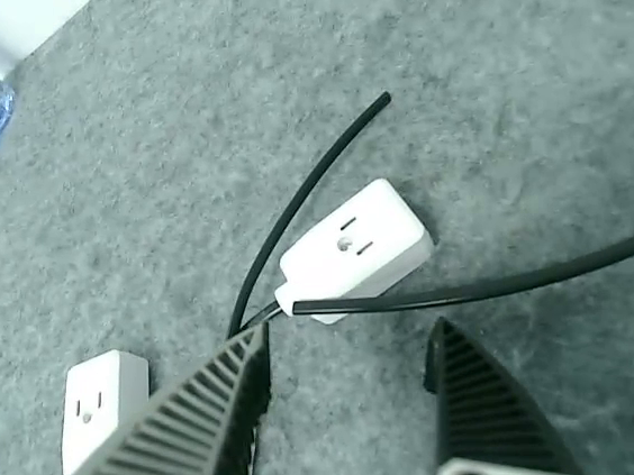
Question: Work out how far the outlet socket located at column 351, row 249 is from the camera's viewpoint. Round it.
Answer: approximately 17 cm

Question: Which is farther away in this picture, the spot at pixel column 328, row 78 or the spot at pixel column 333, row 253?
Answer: the spot at pixel column 328, row 78

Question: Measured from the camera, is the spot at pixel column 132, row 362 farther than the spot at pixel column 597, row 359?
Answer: yes

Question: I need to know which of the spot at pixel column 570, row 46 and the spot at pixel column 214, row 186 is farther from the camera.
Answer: the spot at pixel column 214, row 186

